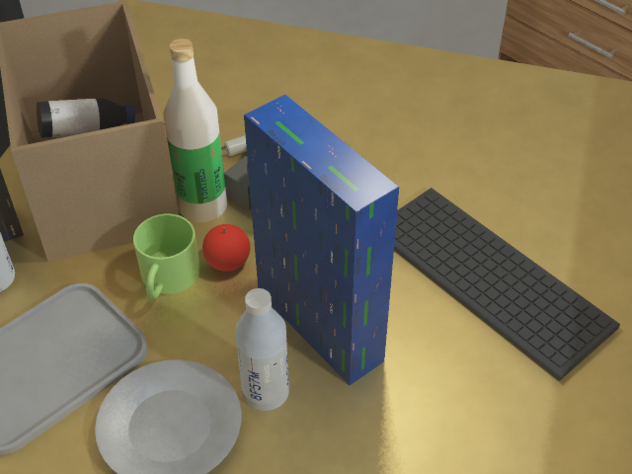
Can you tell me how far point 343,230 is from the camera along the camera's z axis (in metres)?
1.024

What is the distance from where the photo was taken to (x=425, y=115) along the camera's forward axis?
5.224 ft

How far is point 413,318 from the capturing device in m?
1.298

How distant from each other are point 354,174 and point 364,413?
0.346 m

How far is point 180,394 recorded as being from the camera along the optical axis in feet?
3.975

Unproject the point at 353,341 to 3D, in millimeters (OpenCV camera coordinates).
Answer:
(46, 129, 1153)

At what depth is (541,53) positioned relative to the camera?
237.3cm

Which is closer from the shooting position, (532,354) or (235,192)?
(532,354)

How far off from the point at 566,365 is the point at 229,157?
634 millimetres

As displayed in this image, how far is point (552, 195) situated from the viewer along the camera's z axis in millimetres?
1460

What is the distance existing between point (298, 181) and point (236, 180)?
14.75 inches

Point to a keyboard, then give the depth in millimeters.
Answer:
(500, 284), 1316 millimeters

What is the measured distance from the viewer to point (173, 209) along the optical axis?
54.06 inches

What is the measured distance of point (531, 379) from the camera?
122.9 centimetres

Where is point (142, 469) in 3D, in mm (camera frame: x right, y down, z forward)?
(-211, 283, 1131)

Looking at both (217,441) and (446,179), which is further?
(446,179)

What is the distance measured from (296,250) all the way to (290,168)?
0.443 ft
